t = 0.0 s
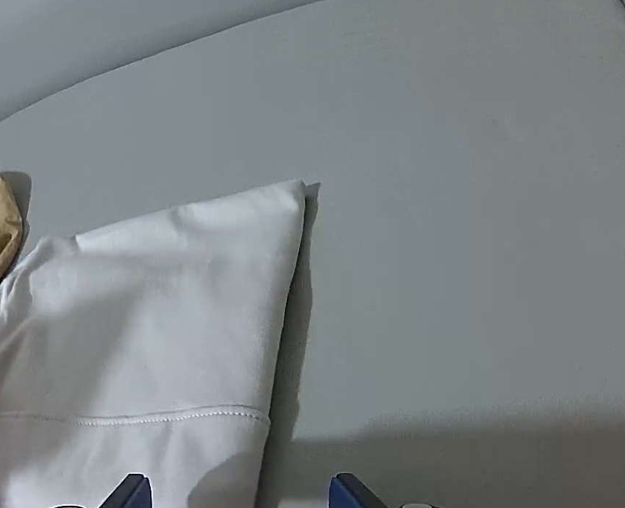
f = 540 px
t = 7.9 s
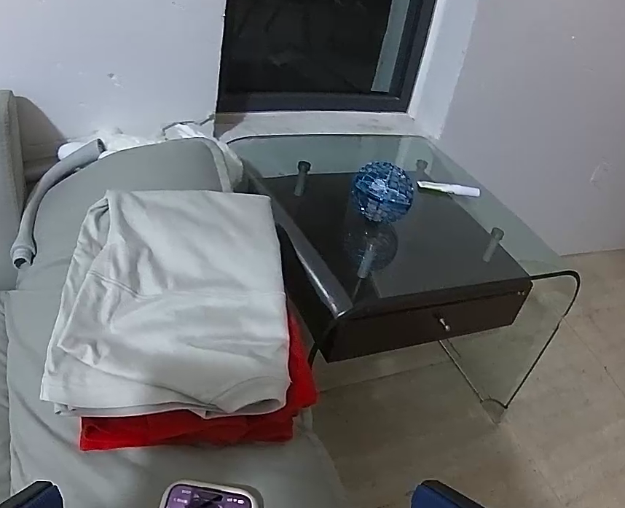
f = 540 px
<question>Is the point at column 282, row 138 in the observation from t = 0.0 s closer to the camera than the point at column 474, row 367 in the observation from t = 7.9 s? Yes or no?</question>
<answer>Yes.</answer>
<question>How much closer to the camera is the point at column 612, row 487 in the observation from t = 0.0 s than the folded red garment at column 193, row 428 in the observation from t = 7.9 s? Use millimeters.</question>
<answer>309 millimeters.</answer>
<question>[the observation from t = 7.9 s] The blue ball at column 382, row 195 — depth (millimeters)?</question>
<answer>764 millimeters.</answer>
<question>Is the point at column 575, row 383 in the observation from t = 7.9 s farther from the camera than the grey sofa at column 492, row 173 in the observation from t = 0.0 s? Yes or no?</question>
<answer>Yes.</answer>
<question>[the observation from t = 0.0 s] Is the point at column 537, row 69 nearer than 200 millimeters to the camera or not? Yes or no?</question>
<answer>No.</answer>
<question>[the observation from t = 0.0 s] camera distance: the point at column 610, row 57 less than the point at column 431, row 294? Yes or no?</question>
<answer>No.</answer>
